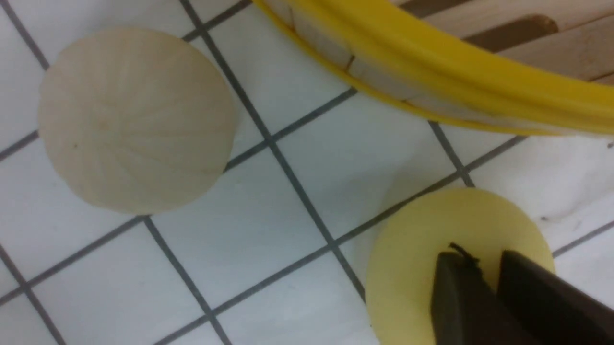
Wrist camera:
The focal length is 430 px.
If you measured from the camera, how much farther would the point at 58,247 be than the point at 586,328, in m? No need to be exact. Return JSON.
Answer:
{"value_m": 0.06}
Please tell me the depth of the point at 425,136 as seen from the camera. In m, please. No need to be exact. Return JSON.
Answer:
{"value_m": 0.14}
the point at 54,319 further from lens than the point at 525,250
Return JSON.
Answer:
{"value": true}
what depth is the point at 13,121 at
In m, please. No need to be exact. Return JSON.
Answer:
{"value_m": 0.14}
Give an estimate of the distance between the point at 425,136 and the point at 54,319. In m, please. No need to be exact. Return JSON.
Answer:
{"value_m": 0.14}
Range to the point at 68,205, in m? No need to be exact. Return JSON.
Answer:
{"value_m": 0.14}
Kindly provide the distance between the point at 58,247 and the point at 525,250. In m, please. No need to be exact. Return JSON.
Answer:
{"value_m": 0.14}
